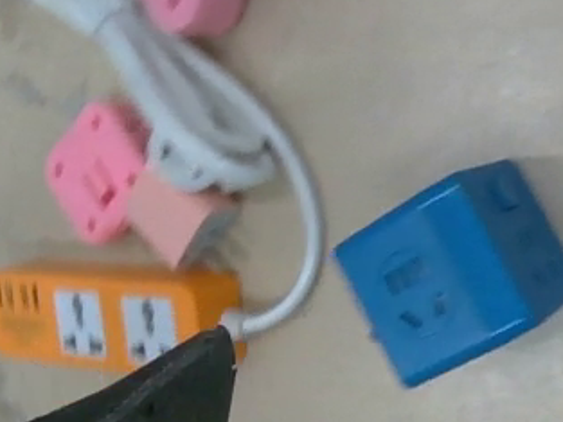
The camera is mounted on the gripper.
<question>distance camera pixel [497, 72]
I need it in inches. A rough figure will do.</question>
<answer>12</answer>
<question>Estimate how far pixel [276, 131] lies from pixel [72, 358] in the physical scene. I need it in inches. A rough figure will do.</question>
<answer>7</answer>
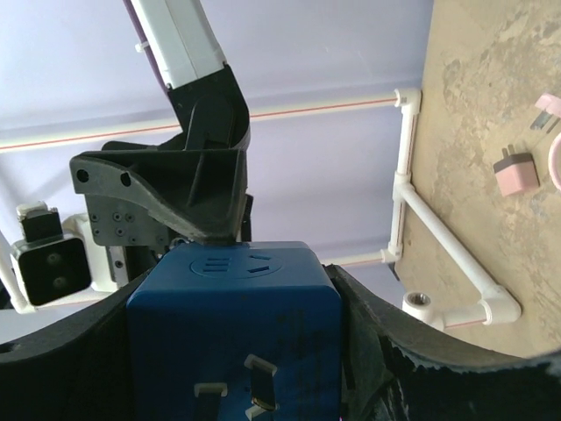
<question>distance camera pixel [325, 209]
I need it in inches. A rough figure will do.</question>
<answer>36</answer>
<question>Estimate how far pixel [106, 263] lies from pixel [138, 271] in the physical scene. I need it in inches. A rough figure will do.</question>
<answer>1</answer>
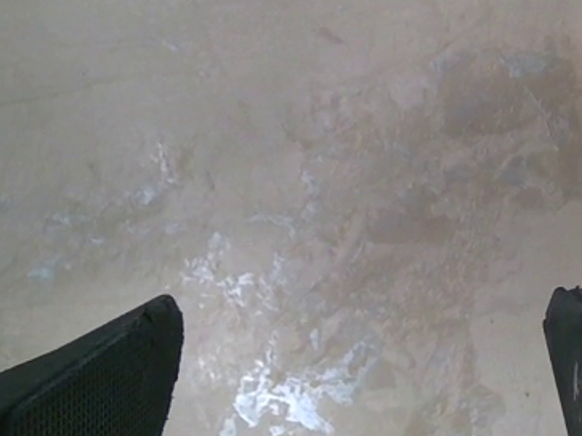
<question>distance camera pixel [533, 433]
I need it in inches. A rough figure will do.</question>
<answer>12</answer>
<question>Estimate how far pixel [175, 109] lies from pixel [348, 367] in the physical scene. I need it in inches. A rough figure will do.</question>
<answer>6</answer>
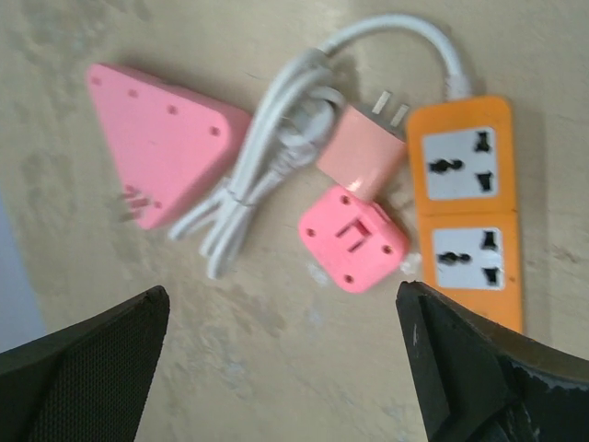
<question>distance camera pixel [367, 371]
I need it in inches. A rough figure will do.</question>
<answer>12</answer>
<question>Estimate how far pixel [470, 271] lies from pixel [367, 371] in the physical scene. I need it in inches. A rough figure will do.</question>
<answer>5</answer>
